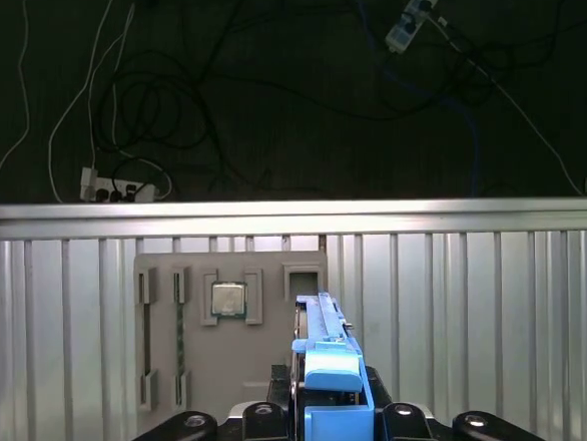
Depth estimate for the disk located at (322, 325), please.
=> I'd say 0.174 metres.
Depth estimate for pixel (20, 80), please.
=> I'd say 1.292 metres.
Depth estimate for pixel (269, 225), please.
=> I'd say 0.438 metres.
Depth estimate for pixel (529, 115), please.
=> I'd say 1.303 metres.
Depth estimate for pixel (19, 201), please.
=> I'd say 1.274 metres.
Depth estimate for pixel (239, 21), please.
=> I'd say 1.285 metres.
